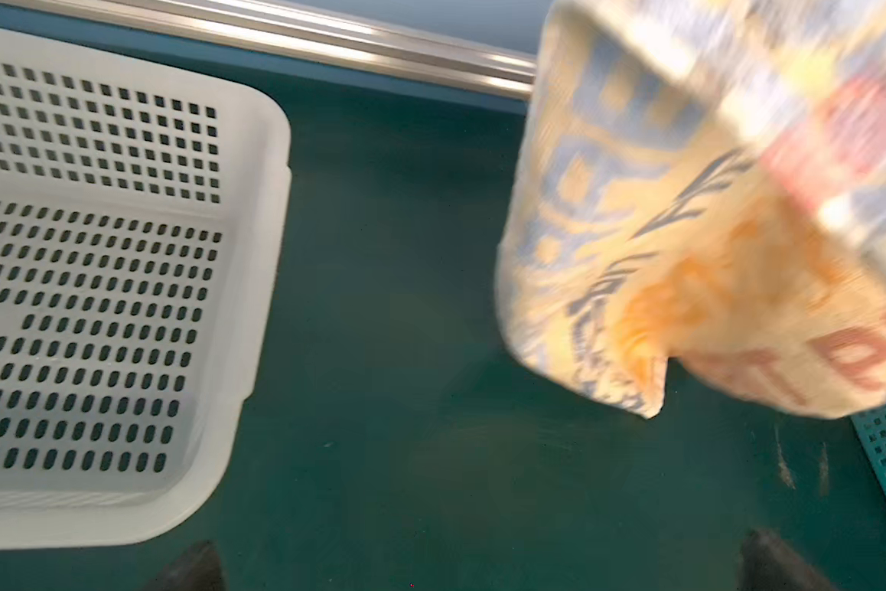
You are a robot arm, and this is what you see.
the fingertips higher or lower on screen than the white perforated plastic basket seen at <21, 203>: Lower
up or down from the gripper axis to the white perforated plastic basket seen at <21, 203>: Down
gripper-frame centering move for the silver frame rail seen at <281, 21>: Left 16.6 cm, then up 4.2 cm
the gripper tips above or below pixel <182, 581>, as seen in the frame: Above
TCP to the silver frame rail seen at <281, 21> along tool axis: 40.8 cm
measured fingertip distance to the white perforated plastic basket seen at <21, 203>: 40.4 cm
